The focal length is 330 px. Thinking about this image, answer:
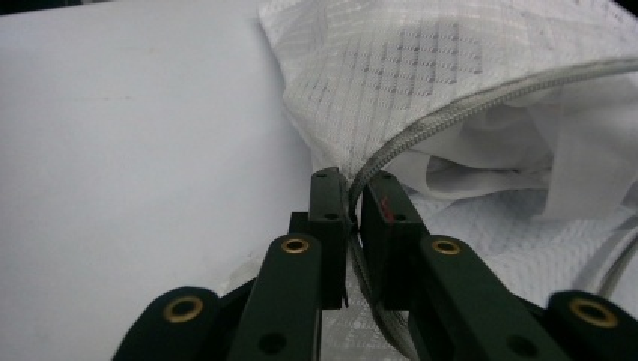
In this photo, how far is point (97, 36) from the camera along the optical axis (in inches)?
11.06

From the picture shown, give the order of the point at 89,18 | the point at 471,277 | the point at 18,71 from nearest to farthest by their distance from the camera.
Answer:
1. the point at 471,277
2. the point at 18,71
3. the point at 89,18

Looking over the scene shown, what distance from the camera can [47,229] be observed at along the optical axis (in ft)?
0.502

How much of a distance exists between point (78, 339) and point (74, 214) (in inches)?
2.52

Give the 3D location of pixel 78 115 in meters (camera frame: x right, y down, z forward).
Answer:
(-0.156, -0.043, 0.210)

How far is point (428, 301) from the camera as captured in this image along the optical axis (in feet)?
0.230

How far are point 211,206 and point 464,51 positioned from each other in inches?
5.22

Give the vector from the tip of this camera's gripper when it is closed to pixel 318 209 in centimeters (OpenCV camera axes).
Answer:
(-1.0, 0.0, -2.8)

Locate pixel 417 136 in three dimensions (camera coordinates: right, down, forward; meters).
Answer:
(0.030, -0.014, 0.099)

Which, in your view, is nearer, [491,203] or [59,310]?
[59,310]

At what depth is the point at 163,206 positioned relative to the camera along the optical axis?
0.167m

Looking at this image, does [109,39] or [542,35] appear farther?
[109,39]

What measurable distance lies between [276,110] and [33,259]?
0.151 metres

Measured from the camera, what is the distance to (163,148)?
0.640ft

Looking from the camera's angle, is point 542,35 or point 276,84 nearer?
point 542,35

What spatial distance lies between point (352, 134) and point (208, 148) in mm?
107

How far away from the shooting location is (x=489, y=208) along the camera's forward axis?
17.6 centimetres

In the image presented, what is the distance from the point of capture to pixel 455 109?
0.095 m

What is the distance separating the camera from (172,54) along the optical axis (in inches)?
10.58

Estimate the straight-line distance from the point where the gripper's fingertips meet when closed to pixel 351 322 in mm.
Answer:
43

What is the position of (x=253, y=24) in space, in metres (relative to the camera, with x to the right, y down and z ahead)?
(-0.064, -0.153, 0.318)

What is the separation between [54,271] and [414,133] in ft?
0.519

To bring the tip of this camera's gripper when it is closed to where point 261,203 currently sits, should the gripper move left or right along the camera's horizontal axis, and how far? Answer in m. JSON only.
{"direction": "left", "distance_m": 0.040}

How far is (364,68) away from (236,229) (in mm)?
95

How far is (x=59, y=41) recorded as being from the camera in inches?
10.61

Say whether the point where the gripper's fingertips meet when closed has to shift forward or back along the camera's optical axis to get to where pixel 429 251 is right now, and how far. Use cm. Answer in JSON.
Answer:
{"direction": "back", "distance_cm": 4.2}

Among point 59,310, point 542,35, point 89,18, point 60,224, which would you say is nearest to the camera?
point 542,35
